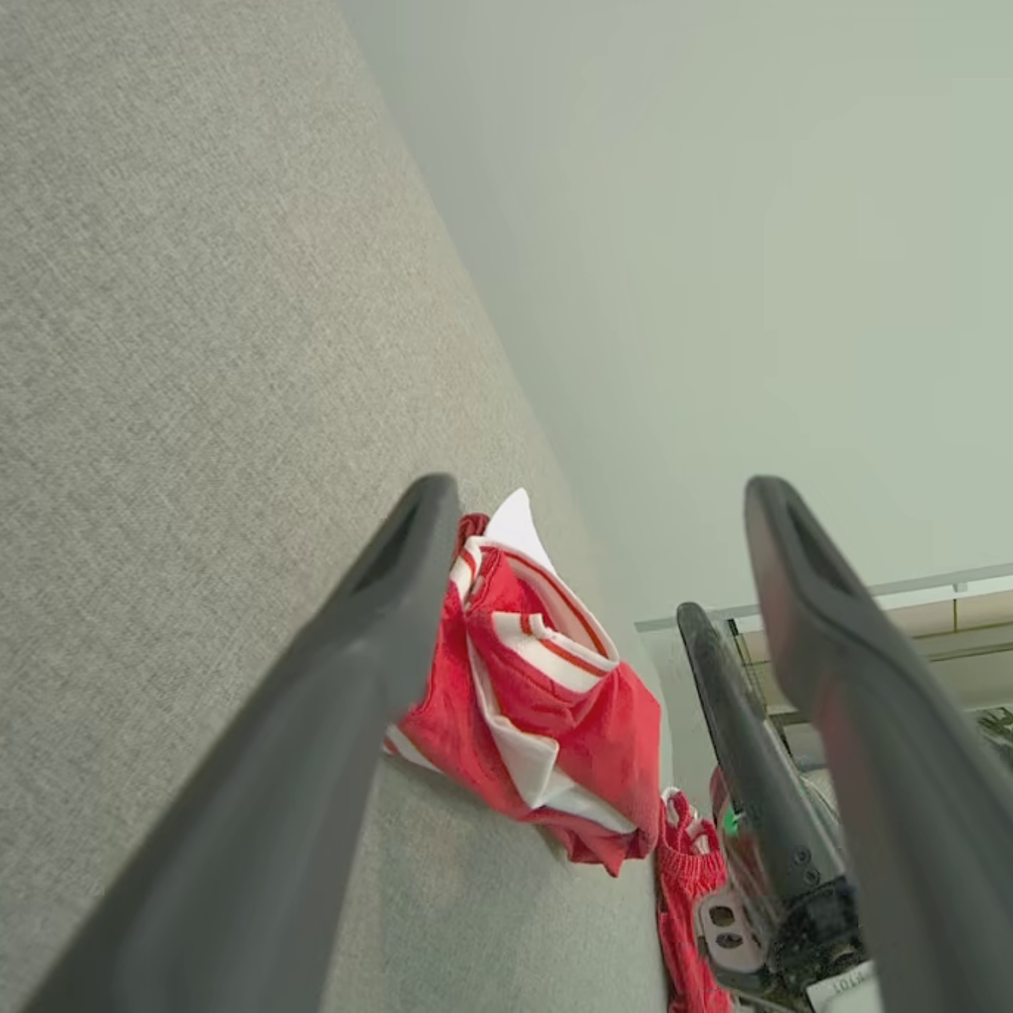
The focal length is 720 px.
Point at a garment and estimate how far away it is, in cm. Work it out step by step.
Pixel: (533, 723)
Endpoints: (488, 802), (595, 619)
Size in the image = sqrt((595 - 488)^2 + (802 - 619)^2) = 212 px
Actual size ≈ 8.2 cm
Depth = focal length * actual size / size in the image = 720 * 8.2 / 212 = 27.8 cm
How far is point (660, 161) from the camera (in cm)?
66.4
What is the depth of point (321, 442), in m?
0.247
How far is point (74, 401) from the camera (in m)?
0.167
